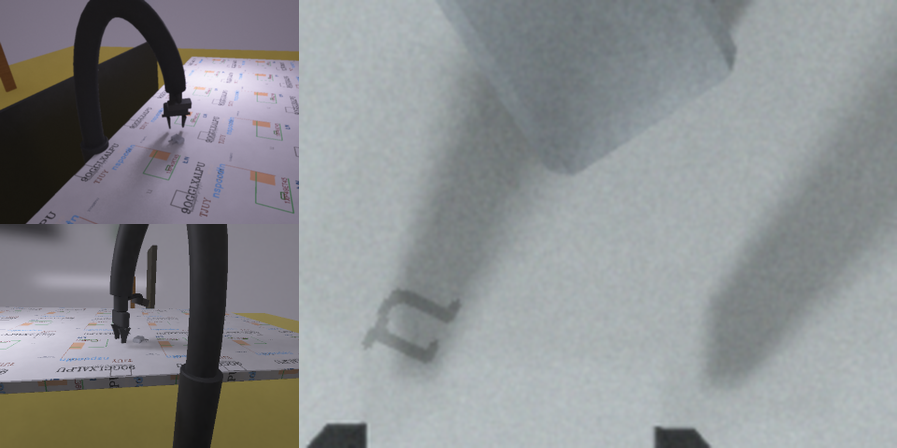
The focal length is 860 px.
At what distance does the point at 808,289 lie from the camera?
132 mm

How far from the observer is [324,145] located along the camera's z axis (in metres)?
0.120

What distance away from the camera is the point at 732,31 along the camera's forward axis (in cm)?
12.1

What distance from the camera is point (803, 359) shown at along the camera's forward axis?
0.442 ft

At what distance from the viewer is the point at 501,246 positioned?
12.6 centimetres

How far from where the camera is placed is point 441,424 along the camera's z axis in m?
0.133

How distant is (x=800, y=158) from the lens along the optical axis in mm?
126
